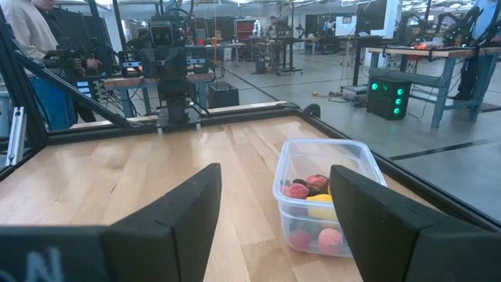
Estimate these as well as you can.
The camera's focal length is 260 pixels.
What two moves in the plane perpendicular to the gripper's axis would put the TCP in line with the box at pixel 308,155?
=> Right: 0.083 m and down: 0.113 m
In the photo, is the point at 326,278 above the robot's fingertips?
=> No
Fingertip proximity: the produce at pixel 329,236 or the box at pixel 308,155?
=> The produce
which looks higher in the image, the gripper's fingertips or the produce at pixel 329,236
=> The gripper's fingertips
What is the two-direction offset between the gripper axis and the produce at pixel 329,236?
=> Right: 0.078 m and down: 0.144 m
